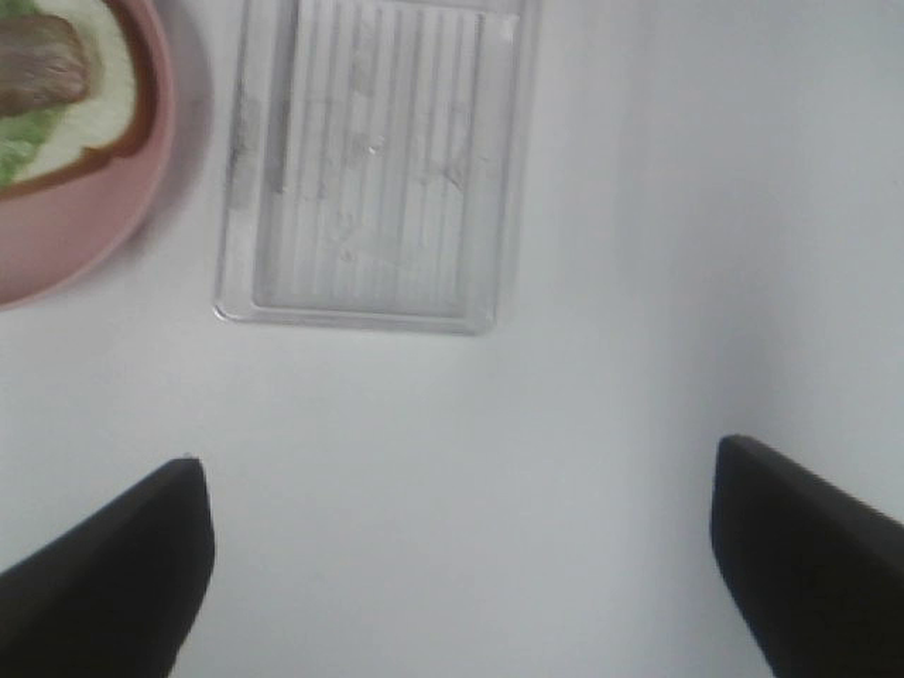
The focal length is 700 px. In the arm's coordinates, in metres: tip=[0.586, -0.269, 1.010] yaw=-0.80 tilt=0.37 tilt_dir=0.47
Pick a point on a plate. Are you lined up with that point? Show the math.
Plate: pixel (61, 229)
Spot straight below the gripper: (384, 368)
Offset right in the image ≈ -0.163 m
Offset up in the image ≈ 0.070 m
Image right, in the arm's axes = (cos(yaw), sin(yaw)) = (cos(-0.80), sin(-0.80)) = (0.697, -0.717)
Image up, in the arm's axes = (-sin(yaw), cos(yaw)) = (0.717, 0.697)
Move = offset right × image right + offset up × image up = -0.163 × (0.697, -0.717) + 0.070 × (0.717, 0.697) = (-0.063, 0.166) m
New position = tip + move = (0.586, -0.269) + (-0.063, 0.166) = (0.523, -0.103) m
Distance to move = √((-0.063)² + 0.166²) = 0.178 m
Lined up (within 0.02 m)? 0.178 ≥ 0.02, so no
